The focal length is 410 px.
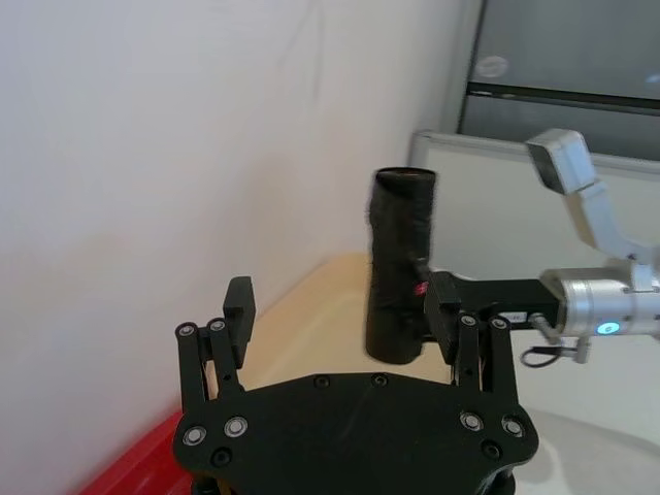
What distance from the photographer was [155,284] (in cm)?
32.2

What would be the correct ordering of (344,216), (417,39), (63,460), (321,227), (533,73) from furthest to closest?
(533,73)
(417,39)
(344,216)
(321,227)
(63,460)

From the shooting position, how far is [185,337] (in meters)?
0.144

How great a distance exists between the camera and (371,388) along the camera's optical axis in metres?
0.110

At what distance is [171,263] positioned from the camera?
0.332 meters

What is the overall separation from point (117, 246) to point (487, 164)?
70.7 cm

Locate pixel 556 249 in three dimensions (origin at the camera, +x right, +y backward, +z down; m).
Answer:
(0.446, -0.799, -0.006)

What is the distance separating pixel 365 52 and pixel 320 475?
0.564 m

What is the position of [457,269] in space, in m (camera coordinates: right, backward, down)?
(0.280, -0.900, 0.039)

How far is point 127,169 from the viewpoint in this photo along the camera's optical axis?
0.903 feet

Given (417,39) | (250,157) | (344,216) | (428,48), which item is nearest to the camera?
(250,157)

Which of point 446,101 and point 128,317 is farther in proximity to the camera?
point 446,101

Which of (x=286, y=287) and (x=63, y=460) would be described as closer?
(x=63, y=460)

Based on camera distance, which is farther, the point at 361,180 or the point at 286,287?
the point at 361,180

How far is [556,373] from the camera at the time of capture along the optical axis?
54.0 centimetres

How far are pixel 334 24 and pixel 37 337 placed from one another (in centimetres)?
42.3

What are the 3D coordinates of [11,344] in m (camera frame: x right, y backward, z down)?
(-0.186, -0.235, 0.054)

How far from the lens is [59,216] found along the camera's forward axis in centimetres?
24.2

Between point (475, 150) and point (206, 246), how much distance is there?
0.615 m

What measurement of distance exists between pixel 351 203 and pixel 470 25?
0.616 m

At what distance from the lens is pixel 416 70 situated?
0.755m

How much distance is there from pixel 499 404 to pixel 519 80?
1.044m

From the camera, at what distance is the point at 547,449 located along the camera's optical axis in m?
0.438
